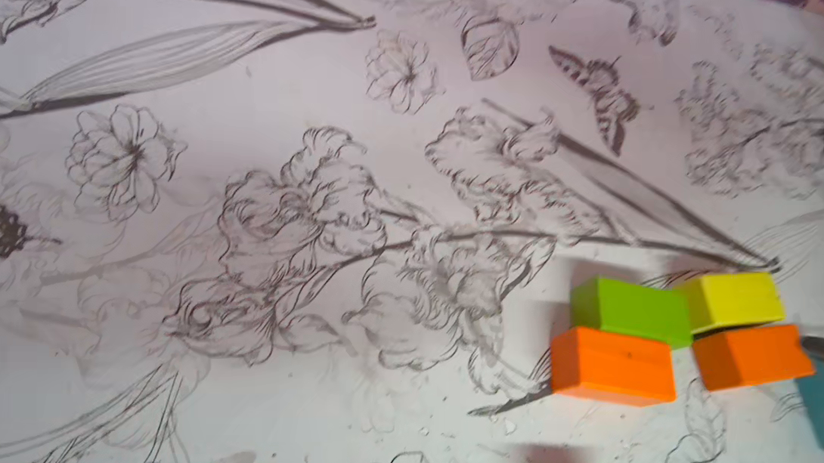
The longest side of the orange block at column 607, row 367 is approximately 0.068 m.
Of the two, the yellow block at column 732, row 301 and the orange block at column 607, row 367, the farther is the yellow block.
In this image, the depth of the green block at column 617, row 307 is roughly 0.290 m.
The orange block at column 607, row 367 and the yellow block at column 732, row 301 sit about 0.109 m from each other.
